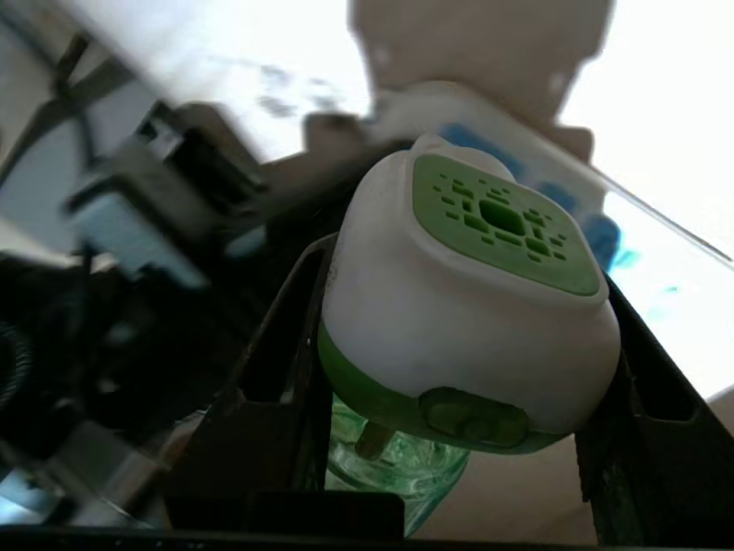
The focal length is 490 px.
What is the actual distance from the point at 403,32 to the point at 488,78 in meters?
0.037

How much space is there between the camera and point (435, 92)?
0.195m

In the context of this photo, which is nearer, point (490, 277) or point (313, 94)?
point (490, 277)

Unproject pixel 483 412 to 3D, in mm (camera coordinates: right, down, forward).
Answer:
(19, 22, 79)

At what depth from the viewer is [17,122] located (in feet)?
3.538

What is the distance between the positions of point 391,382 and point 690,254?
19.2 cm

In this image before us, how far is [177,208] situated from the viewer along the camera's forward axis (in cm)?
15.7

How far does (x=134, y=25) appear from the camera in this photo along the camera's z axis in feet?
0.695

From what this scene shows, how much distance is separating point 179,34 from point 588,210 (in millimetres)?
187

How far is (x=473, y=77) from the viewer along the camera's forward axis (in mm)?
193

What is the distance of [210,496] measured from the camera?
2.54 inches

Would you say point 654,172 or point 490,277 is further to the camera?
point 654,172

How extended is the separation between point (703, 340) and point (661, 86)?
0.411ft

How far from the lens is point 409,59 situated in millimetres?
194

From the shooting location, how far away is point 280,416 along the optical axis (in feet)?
0.251

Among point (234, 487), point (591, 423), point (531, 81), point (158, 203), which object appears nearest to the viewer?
point (234, 487)

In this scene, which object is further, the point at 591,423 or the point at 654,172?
the point at 654,172

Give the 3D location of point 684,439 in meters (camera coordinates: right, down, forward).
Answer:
(0.048, 0.025, 0.071)

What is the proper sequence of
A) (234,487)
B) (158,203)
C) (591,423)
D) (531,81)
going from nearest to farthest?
(234,487) < (591,423) < (158,203) < (531,81)

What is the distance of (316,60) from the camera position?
201mm

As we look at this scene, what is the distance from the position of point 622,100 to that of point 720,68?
0.120ft

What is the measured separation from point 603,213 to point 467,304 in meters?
0.162

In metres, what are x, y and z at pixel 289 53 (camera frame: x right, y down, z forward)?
(-0.031, -0.090, 0.202)
